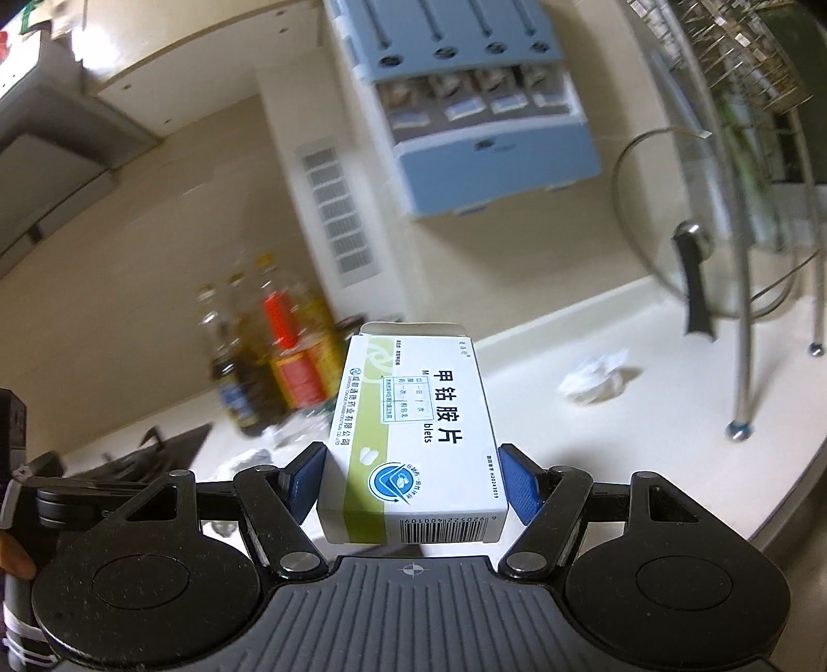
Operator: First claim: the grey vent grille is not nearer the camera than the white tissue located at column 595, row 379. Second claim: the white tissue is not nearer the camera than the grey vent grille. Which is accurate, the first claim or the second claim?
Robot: the first claim
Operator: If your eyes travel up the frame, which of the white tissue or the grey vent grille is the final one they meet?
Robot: the grey vent grille
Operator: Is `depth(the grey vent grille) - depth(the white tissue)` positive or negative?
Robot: positive
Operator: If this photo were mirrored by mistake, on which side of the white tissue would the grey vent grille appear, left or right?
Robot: right
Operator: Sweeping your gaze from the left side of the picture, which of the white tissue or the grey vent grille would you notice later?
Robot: the white tissue
